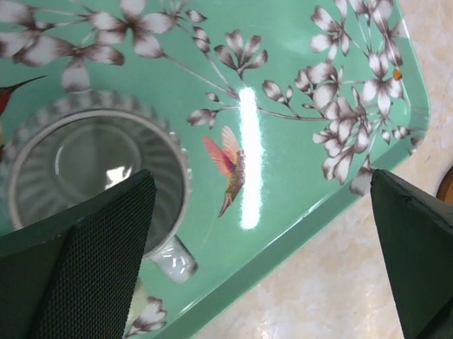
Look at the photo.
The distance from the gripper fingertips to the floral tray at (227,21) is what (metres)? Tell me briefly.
Something like 0.174 m.
